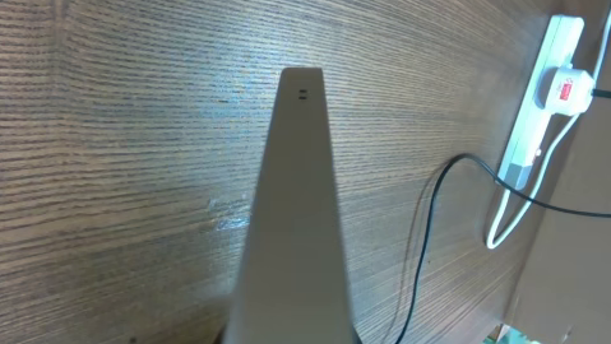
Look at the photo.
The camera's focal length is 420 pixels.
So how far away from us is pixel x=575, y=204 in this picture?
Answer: Somewhere near 804 mm.
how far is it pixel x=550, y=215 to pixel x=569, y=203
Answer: 45 mm or so.
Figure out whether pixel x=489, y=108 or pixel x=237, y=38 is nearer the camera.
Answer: Pixel x=237, y=38, by the look of it.
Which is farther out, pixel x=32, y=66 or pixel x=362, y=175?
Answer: Pixel x=362, y=175 is further away.
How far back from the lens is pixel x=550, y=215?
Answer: Depth: 841 mm.
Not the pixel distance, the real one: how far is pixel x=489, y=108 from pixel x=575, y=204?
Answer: About 530 mm, straight-line.
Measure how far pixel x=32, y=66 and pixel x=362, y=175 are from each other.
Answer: Straight line: 203 mm.
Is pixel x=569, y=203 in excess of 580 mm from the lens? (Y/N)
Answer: Y
